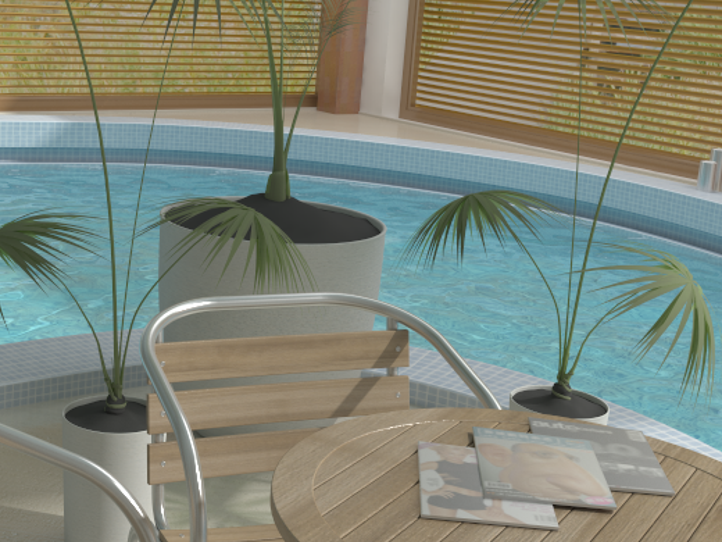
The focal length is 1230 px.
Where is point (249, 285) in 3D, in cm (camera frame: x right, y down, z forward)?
(-30, 4, 330)

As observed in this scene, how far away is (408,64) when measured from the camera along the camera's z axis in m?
11.8

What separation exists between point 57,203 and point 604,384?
13.4 feet

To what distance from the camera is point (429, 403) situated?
405 centimetres

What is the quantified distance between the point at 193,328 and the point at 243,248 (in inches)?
11.5

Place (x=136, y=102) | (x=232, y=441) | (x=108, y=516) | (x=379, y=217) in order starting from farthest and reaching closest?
(x=136, y=102)
(x=379, y=217)
(x=108, y=516)
(x=232, y=441)

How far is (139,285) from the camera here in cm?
615

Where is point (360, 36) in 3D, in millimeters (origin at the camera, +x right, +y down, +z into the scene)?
(-4, -2254, 11810)

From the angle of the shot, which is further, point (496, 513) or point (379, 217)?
point (379, 217)

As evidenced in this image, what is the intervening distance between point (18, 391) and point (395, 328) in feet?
5.43

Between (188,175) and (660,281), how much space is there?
6.84m

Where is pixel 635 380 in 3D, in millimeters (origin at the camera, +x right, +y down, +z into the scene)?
(1150, 454, 5420)

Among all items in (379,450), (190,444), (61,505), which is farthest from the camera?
(61,505)

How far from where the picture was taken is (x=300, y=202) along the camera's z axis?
11.6 ft

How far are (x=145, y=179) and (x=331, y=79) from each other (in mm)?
3316

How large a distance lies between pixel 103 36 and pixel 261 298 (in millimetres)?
15246

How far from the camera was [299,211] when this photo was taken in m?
3.46

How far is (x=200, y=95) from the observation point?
11.4 meters

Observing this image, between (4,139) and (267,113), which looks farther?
(267,113)

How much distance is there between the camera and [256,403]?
2355 mm

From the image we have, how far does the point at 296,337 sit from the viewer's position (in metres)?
2.39

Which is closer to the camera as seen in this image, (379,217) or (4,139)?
(379,217)

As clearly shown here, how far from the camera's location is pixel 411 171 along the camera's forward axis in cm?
953
